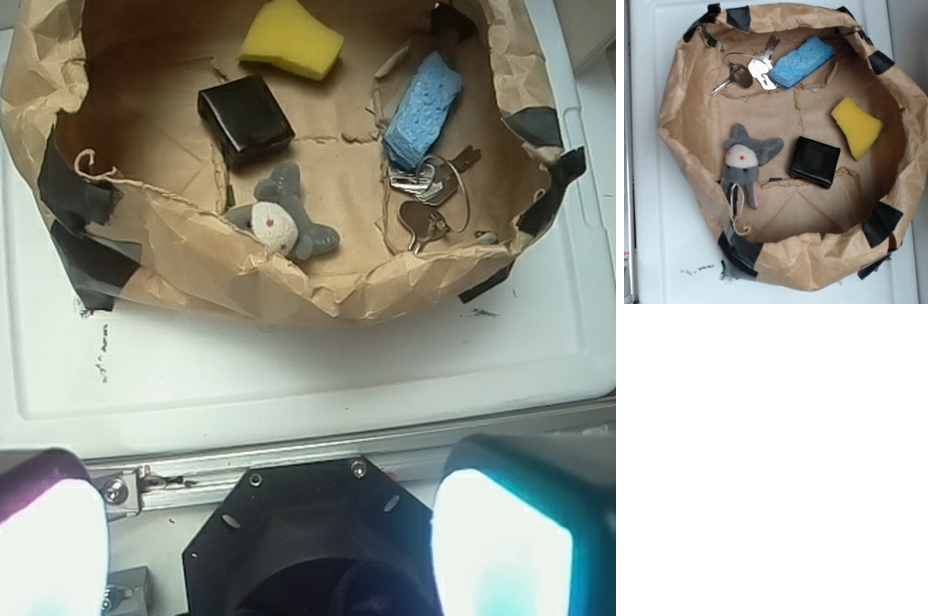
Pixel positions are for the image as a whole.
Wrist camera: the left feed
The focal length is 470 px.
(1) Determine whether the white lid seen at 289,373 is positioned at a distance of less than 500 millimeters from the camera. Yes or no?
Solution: yes
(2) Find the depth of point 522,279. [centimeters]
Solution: Point 522,279 sits about 30.6 centimeters away.
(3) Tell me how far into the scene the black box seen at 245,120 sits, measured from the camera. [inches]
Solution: The depth is 10.7 inches.
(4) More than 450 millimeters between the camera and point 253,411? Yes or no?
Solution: no
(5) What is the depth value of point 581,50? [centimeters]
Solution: 31.3 centimeters.
